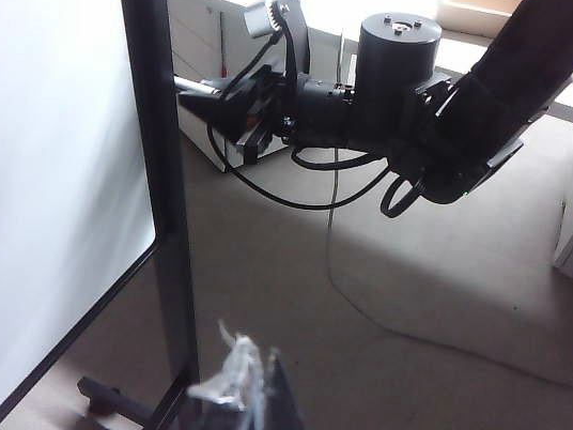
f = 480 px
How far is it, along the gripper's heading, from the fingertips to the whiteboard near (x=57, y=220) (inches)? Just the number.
10.1

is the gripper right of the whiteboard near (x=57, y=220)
yes

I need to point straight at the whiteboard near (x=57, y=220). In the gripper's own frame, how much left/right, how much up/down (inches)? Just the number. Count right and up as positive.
(-7.6, -5.6)

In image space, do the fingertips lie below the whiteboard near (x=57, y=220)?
yes

